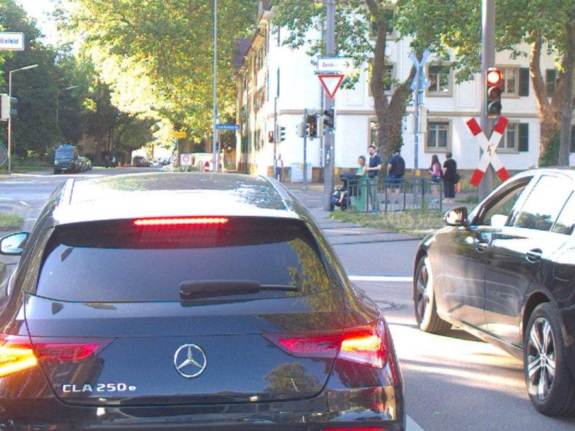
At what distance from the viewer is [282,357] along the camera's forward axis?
3690mm

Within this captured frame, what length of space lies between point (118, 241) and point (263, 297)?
65cm

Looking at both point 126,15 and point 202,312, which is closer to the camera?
point 202,312

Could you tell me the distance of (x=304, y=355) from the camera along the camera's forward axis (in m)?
3.73

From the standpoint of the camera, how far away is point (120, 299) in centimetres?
368

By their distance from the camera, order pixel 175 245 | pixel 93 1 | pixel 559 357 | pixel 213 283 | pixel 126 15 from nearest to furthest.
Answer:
pixel 213 283
pixel 175 245
pixel 559 357
pixel 126 15
pixel 93 1

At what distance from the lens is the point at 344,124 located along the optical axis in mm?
59034

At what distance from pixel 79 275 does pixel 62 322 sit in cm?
35

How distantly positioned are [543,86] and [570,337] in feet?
149

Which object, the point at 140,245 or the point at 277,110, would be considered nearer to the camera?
the point at 140,245

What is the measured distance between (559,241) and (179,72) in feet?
183

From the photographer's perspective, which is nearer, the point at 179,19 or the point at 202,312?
the point at 202,312

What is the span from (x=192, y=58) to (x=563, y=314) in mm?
55891

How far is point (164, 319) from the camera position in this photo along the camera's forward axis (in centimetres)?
362

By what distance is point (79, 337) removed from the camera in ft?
12.0

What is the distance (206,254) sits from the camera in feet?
12.9

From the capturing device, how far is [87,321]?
360cm

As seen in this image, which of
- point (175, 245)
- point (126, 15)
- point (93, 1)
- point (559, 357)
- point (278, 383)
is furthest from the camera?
point (93, 1)

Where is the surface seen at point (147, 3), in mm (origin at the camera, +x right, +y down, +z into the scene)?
(-8042, -11666, 59766)

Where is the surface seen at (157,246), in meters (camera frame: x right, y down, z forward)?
(-0.50, 0.11, 4.01)

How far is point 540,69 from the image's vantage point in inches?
2400

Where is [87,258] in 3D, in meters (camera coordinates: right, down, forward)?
(-0.75, 0.16, 3.90)

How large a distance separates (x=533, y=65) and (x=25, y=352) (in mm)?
48246
